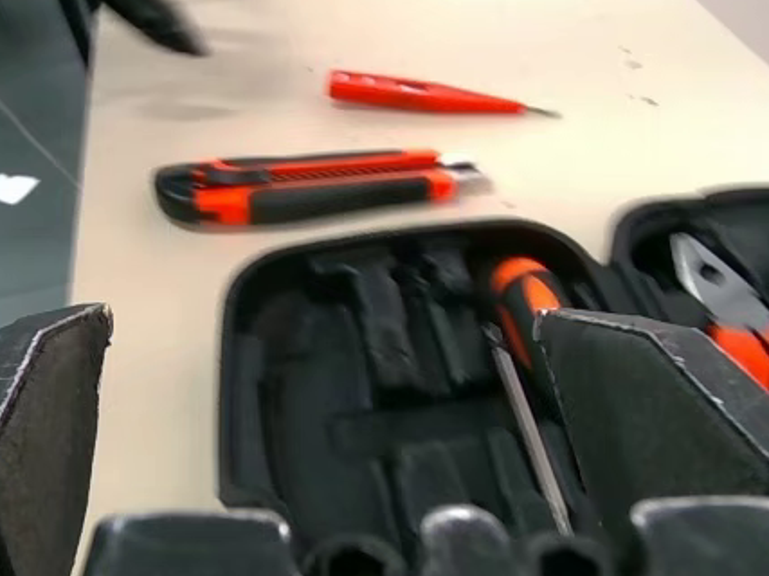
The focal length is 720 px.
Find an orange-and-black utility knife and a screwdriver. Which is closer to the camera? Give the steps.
Orange-and-black utility knife: pixel (253, 189), depth ≈ 32.1 cm
Screwdriver: pixel (355, 87), depth ≈ 37.9 cm
Comparison: 32.1 < 37.9
Closer to the camera: orange-and-black utility knife
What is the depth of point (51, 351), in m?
0.078
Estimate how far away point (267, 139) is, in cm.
36.8
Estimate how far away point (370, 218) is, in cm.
32.4
